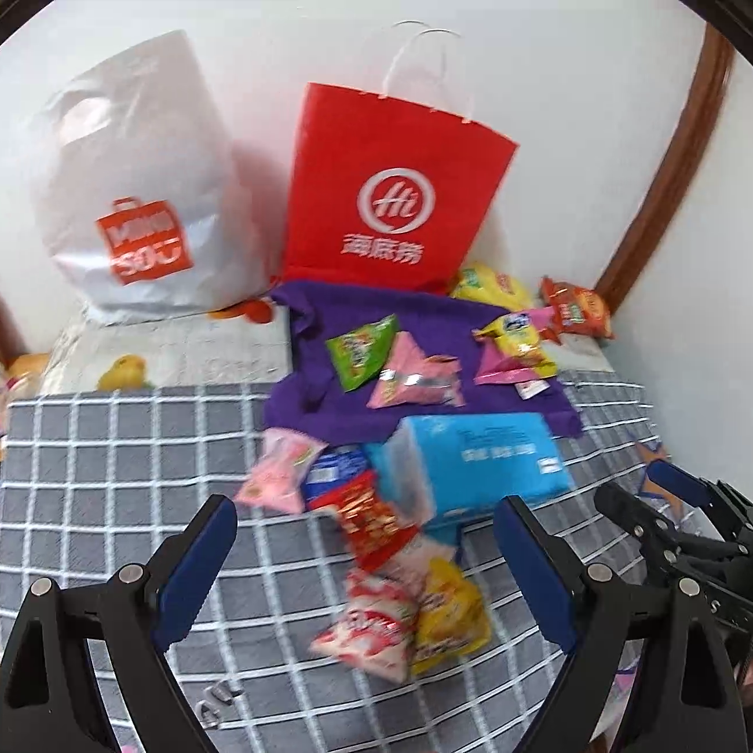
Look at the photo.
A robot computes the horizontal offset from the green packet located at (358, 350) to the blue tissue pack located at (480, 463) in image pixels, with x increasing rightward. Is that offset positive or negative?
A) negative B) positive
B) positive
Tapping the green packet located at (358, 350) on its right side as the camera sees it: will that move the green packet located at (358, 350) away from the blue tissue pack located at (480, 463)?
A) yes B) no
A) yes
